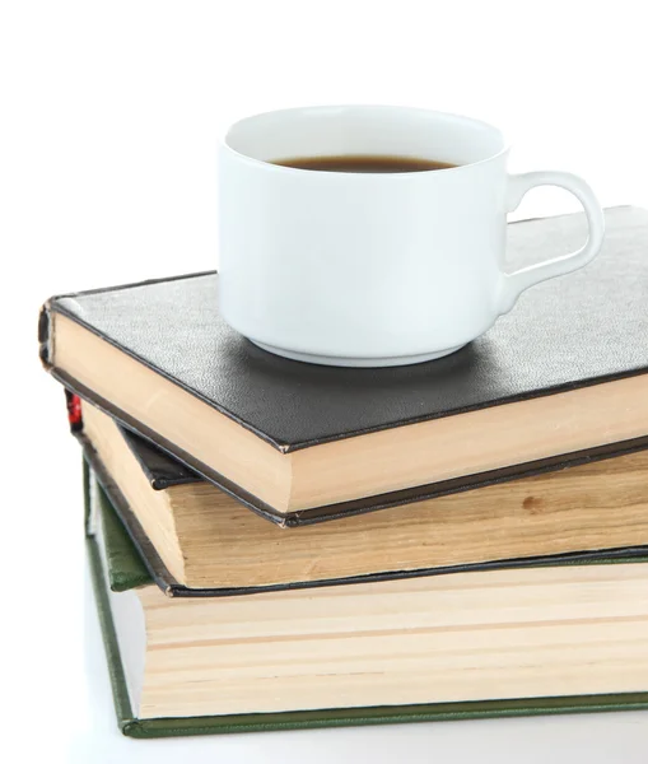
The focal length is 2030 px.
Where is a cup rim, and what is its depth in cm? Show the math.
Location: (364, 106)
Edge pixels: (219, 139), (509, 141)
Size in the image = √((509 - 219)² + (141 - 139)²) = 290 px
True size ≈ 8.0 cm
Distance from the camera = focal length · true size / size in the image = 2030 · 8.0 / 290 = 56.0 cm
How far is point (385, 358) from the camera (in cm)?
55.9
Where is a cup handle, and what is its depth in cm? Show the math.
Location: (556, 262)
Edge pixels: (507, 312), (573, 175)
Size in the image = √((573 - 507)² + (312 - 175)²) = 152 px
True size ≈ 4.3 cm
Distance from the camera = focal length · true size / size in the image = 2030 · 4.3 / 152 = 57.4 cm
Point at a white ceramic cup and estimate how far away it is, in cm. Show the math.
Location: (376, 236)
Edge pixels: (223, 240), (601, 232)
Size in the image = √((601 - 223)² + (240 - 232)²) = 378 px
True size ≈ 10.3 cm
Distance from the camera = focal length · true size / size in the image = 2030 · 10.3 / 378 = 55.3 cm
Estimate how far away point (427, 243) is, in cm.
54.7
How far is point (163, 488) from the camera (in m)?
0.535
